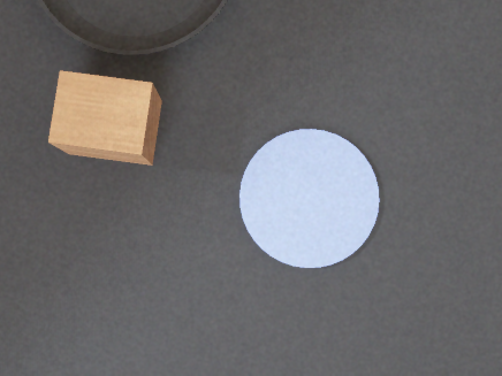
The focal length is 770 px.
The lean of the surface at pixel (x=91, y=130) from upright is 90°.
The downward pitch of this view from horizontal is 85°.
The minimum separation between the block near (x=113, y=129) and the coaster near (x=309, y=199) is 6.3 centimetres.
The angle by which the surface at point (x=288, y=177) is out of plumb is 90°.
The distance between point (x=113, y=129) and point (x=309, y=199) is 14.3 centimetres.
